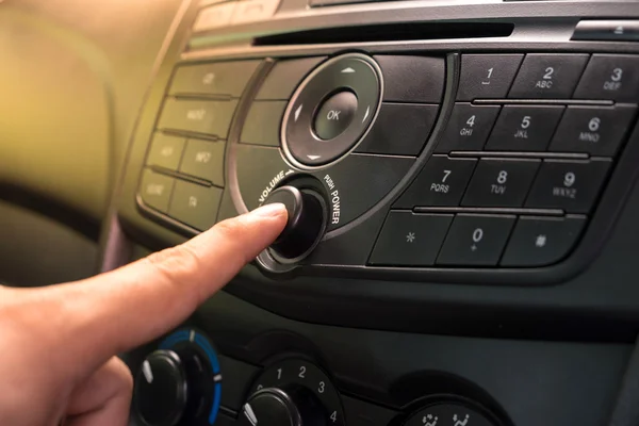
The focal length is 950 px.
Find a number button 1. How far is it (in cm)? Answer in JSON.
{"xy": [487, 76], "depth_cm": 31.8}
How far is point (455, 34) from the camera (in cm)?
33.4
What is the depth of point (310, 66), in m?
0.360
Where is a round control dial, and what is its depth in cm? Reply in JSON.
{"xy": [331, 111], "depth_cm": 34.9}
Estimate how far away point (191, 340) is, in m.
0.369
